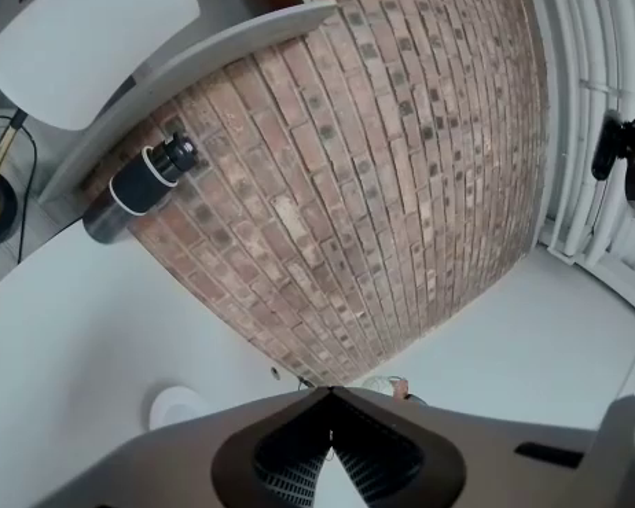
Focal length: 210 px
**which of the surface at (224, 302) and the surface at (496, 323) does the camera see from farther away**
The surface at (496, 323).

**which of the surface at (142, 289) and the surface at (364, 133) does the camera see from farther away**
The surface at (364, 133).

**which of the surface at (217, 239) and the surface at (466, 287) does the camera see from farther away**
The surface at (466, 287).

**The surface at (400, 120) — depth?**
49.9 centimetres.

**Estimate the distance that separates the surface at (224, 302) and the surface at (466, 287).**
118.8 centimetres.

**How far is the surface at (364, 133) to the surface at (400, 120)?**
11.7 centimetres.

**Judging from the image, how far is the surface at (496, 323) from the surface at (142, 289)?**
160.6 centimetres.

